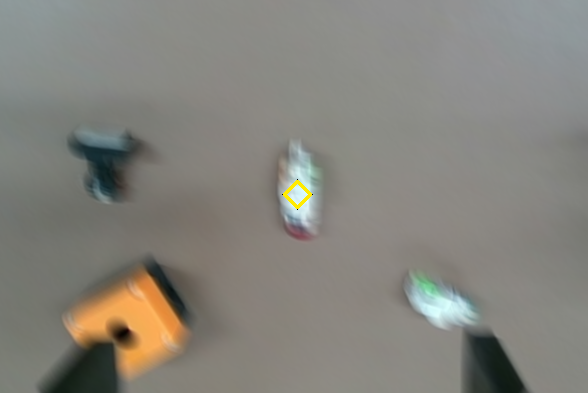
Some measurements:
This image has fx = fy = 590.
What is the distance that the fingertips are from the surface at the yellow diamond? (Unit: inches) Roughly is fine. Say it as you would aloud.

Fifteen inches

